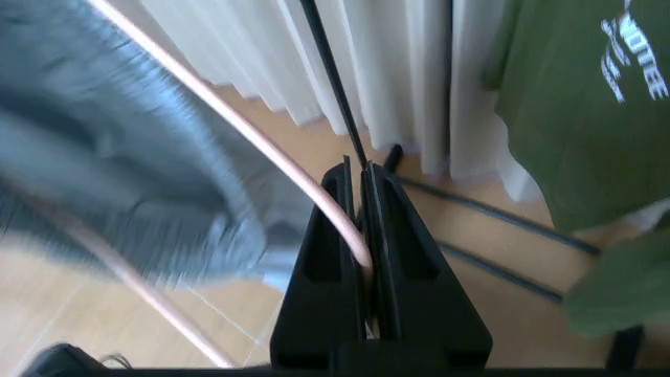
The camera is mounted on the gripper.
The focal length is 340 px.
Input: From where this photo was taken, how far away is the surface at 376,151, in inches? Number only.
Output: 48.6
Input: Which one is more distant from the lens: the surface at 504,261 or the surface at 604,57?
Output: surface at 504,261
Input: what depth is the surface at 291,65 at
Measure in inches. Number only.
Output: 40.6
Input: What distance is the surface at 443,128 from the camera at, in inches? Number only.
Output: 38.0
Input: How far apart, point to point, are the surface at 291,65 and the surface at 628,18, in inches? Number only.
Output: 35.1
